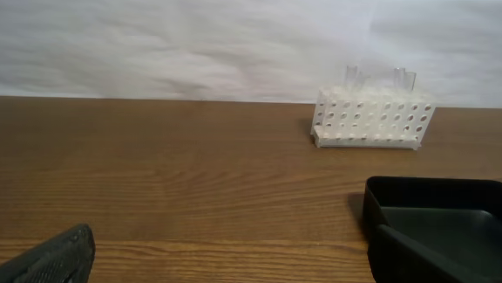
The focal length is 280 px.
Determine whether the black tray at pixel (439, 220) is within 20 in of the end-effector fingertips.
yes
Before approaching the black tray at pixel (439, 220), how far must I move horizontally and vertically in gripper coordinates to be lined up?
right 9.6 in; down 6.6 in
